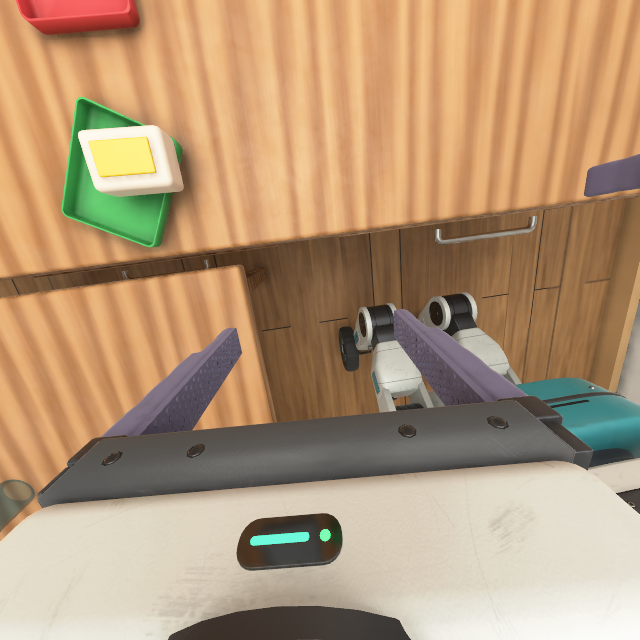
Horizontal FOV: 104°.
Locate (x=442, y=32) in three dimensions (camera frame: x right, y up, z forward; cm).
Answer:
(17.9, 42.0, 36.5)

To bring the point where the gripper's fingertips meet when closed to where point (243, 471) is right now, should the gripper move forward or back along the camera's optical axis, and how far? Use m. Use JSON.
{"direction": "back", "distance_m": 0.147}

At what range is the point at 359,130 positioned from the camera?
390 millimetres

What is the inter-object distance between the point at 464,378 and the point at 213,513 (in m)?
0.10

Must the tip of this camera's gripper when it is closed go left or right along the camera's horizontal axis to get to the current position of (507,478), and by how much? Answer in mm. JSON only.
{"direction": "right", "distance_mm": 42}

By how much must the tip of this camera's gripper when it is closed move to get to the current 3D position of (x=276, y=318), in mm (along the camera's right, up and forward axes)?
(-206, 17, 995)

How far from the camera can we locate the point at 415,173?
415mm

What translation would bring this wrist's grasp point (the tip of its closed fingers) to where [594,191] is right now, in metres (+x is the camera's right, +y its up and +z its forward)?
(0.247, 0.124, 0.014)

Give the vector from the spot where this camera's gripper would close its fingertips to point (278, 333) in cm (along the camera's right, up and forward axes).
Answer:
(-20.0, -5.6, 101.7)

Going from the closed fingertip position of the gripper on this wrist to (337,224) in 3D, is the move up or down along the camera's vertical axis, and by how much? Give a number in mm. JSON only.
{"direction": "up", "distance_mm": 173}

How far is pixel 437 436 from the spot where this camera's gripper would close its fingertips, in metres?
0.15

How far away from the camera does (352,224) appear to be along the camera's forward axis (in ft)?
1.41

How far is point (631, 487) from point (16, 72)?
0.88 m

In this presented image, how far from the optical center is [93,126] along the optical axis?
1.168ft

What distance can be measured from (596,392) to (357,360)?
2.414ft

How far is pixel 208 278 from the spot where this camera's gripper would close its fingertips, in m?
0.30

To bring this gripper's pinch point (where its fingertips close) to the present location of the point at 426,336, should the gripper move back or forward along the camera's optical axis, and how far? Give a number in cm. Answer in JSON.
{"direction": "back", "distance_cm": 6.0}

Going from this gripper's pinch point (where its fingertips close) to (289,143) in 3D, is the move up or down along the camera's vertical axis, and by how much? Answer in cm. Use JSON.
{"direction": "up", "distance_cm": 28.3}

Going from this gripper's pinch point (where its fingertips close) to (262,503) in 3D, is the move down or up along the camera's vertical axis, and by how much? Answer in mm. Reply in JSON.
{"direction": "down", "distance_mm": 28}

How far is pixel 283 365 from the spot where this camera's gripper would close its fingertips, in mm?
1105
